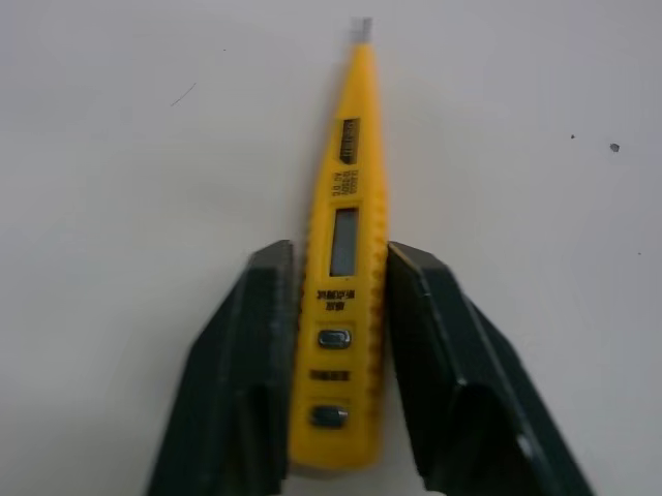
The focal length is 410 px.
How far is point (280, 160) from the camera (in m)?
0.110
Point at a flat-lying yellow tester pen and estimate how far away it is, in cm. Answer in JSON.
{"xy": [347, 259], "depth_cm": 8.9}
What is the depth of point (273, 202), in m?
0.107
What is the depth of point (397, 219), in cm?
10.5
